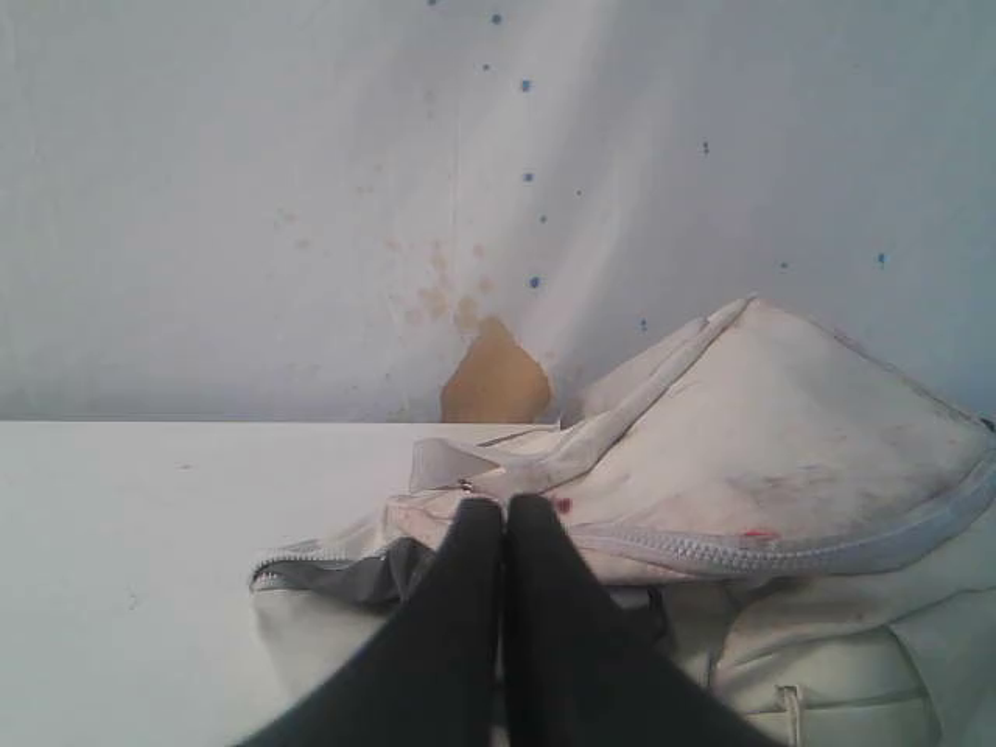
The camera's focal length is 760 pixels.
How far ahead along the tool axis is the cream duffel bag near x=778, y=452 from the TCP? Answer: 9 in
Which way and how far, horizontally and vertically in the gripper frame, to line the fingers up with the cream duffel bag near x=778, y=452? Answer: Right 5 in and down 4 in
